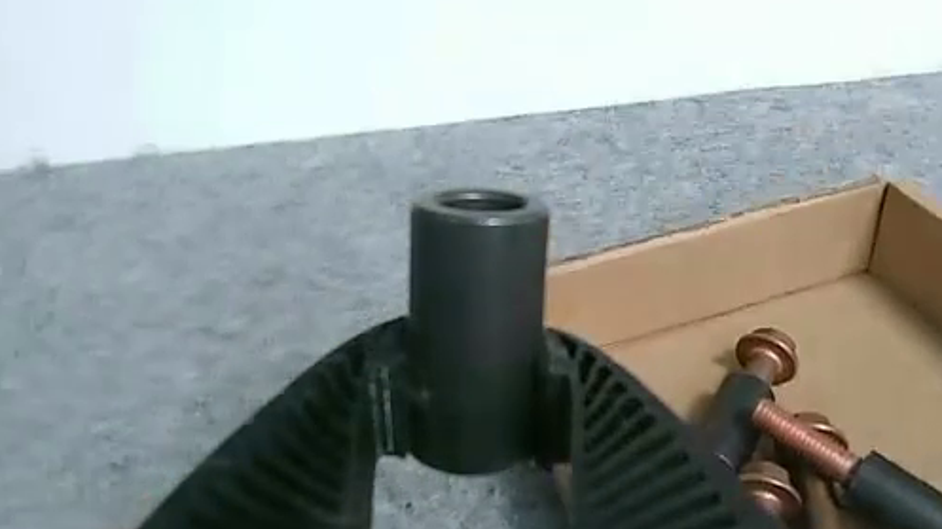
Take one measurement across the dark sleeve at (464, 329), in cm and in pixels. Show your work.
Actual span ≈ 1.9 cm
Opposite edges: (408, 329), (544, 331)
Span in the image = √((544 - 408)² + (331 - 329)²) = 136 px
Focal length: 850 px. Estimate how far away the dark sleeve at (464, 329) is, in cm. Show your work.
Depth = focal length · actual span / span in the image = 850 · 1.9 / 136 = 11.9 cm
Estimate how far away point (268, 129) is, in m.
0.470
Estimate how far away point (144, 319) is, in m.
0.347
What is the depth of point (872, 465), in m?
0.225
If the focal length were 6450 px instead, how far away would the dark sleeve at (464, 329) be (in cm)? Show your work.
Depth = focal length · actual span / span in the image = 6450 · 1.9 / 136 = 90.1 cm
